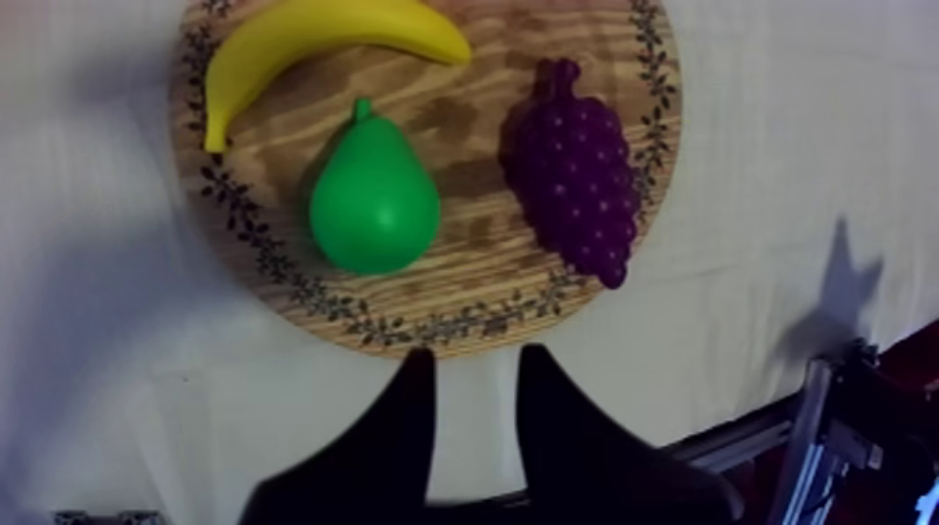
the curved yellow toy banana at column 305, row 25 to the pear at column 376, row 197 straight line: 10.1 centimetres
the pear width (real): 6.7 centimetres
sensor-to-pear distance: 26.9 centimetres
